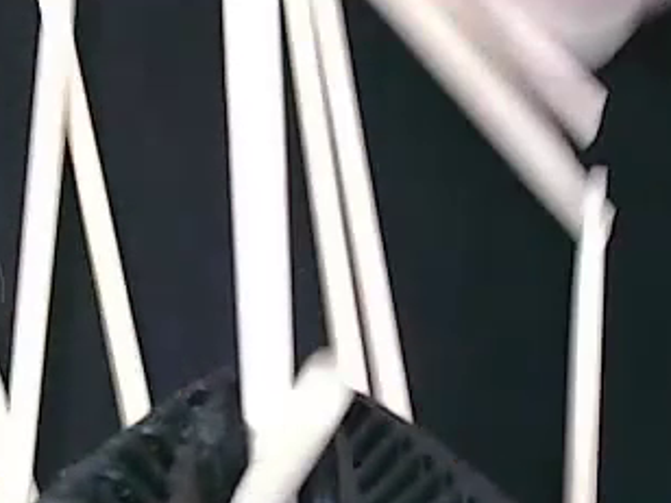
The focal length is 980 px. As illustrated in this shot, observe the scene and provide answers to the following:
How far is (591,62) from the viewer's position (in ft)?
0.792

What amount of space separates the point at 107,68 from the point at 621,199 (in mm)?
125

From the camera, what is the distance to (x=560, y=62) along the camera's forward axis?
0.240 meters

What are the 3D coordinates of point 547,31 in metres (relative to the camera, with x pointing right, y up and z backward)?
(0.052, 0.054, -0.239)

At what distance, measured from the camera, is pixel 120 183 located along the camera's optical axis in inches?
8.41

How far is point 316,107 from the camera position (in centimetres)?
22.3

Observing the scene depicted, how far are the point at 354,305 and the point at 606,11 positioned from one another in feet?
0.315

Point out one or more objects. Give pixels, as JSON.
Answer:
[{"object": "chopstick", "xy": [249, 90]}]

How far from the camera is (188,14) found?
0.219m

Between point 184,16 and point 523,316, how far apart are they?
104 millimetres

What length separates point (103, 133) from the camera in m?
0.214

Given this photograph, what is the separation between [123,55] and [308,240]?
5.6cm

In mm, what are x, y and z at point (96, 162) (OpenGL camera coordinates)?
(-51, 19, -213)

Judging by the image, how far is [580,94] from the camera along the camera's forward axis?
0.240 metres

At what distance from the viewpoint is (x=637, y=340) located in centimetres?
23.9
